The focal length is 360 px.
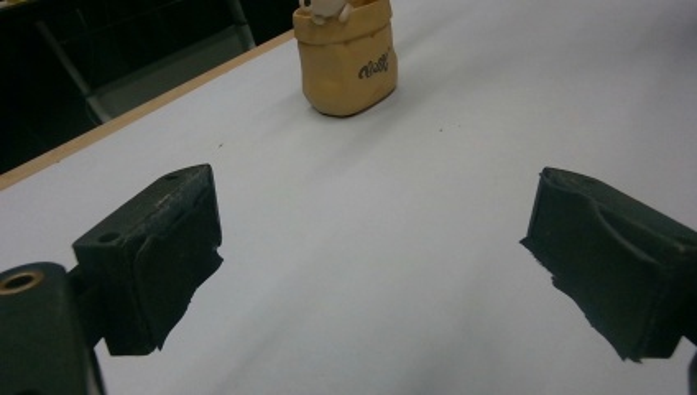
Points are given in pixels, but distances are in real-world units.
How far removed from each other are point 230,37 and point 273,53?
1.481 m

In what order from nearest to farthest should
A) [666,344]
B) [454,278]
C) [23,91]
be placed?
1. [666,344]
2. [454,278]
3. [23,91]

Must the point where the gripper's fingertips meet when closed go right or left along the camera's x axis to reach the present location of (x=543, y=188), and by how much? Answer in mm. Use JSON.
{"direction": "right", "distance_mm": 37}

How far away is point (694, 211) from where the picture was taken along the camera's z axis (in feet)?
0.543

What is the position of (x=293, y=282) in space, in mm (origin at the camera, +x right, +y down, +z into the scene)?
(-27, 43, 178)

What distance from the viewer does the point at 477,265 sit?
16.5cm

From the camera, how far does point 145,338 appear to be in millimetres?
69

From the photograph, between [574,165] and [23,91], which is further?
[23,91]

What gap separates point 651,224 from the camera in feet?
0.216

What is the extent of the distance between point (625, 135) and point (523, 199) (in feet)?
0.284

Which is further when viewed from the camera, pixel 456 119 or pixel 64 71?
pixel 64 71

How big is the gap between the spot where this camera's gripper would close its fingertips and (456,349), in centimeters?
6.8

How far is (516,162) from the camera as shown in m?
0.214

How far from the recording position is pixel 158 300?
0.071 meters

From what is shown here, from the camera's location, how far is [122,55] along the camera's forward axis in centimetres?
146.3

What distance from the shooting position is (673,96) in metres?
0.235

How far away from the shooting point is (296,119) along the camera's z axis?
309 millimetres

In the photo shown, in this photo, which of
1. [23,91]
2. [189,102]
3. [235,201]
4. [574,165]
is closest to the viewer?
[574,165]

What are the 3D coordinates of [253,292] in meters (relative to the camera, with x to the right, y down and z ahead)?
(-0.046, 0.048, 0.178)

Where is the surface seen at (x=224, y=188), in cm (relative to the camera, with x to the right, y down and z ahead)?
(-8.6, -0.6, 25.1)

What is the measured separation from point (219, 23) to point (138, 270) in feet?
6.350

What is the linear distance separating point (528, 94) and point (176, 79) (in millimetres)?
1677

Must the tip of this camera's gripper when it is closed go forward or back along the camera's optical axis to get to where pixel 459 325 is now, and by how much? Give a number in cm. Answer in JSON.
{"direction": "forward", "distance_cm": 3.3}

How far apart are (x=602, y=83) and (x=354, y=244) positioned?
9.02 inches

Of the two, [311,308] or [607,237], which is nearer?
[607,237]

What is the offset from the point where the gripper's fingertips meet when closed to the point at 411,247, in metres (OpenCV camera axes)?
(0.022, 0.019, 0.068)

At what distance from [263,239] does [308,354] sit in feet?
0.251
